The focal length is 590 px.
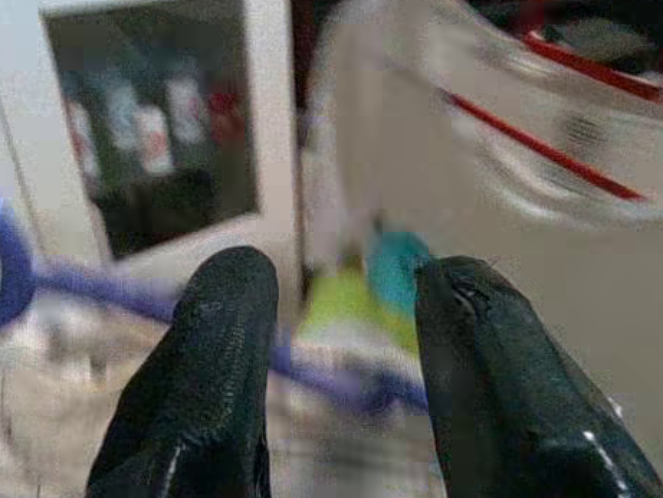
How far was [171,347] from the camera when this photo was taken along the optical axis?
70mm

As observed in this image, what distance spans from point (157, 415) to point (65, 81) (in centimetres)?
66.0

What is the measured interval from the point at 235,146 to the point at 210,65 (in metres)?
0.116

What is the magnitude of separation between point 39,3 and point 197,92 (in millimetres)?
274

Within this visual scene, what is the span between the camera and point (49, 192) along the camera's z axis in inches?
25.64

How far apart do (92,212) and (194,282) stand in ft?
2.293

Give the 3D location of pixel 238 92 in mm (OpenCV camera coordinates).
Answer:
(-129, -214, 792)

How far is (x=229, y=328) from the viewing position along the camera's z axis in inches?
2.86

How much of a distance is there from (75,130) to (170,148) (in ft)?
0.545

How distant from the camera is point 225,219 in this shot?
2.788ft

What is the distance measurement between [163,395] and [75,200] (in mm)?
683

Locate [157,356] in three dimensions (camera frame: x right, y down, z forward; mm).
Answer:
(-21, 13, 70)

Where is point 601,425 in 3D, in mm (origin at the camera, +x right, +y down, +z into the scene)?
(28, 18, 64)

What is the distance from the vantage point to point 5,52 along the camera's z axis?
56.0 centimetres

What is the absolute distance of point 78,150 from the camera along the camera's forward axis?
0.686m

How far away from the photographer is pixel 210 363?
0.222 ft

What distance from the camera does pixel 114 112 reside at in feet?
2.456

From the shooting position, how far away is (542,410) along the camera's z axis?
0.064 meters

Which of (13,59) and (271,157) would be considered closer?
(13,59)
